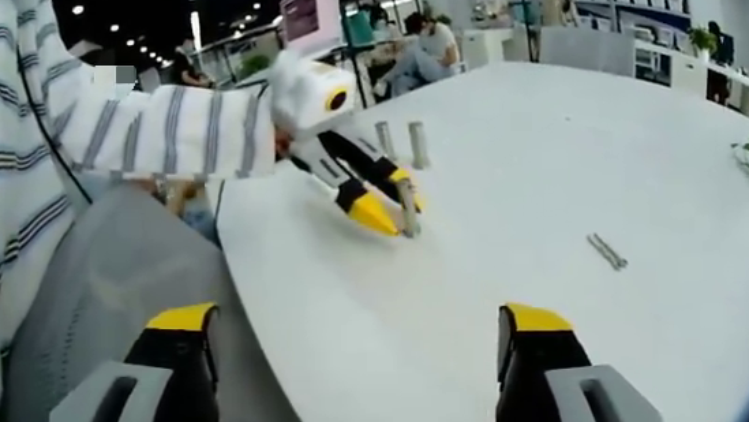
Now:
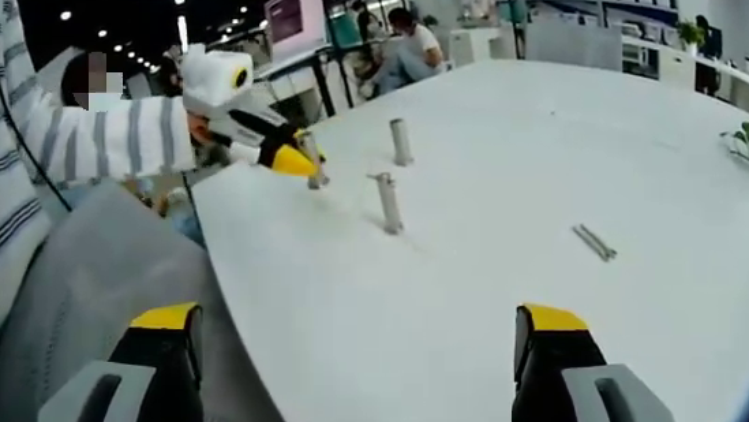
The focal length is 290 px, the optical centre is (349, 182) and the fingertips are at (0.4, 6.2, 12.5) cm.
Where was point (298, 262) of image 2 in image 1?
[315, 266]
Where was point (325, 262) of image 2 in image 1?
[343, 266]
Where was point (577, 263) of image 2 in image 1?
[589, 272]
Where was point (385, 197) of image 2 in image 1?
[404, 201]
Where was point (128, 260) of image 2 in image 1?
[144, 256]
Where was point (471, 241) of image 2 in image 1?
[486, 247]
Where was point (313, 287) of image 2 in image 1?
[330, 291]
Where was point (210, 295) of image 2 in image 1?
[226, 294]
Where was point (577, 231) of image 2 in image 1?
[590, 240]
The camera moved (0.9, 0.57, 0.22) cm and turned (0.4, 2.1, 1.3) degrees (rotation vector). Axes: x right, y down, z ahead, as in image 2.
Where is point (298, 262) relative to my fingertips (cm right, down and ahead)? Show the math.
Same point in image 1: (315, 266)
Lens distortion: small
Without the rotation = (315, 266) rotated by (-0.4, -2.1, -1.3) degrees = (306, 269)
Parallax in x = 306 - 298 = 8 px, too small to triangulate
Depth ≈ 28.1 cm
Right of the camera ≈ -5.2 cm
Down from the camera ≈ 8.1 cm
From the fingertips = (right, down, depth) - fingertips = (-5.2, 8.1, 28.1) - (0.4, 6.2, 12.5) = (-5.6, 1.9, 15.6) cm
Is that point where the fingertips would close? no
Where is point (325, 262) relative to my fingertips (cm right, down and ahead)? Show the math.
Same point in image 1: (343, 266)
Lens distortion: small
Without the rotation = (343, 266) rotated by (-0.4, -2.1, -1.3) degrees = (334, 269)
Parallax in x = 334 - 325 = 9 px, too small to triangulate
Depth ≈ 27.2 cm
Right of the camera ≈ -2.4 cm
Down from the camera ≈ 7.8 cm
From the fingertips = (right, down, depth) - fingertips = (-2.4, 7.8, 27.2) - (0.4, 6.2, 12.5) = (-2.8, 1.6, 14.7) cm
Is that point where the fingertips would close? no
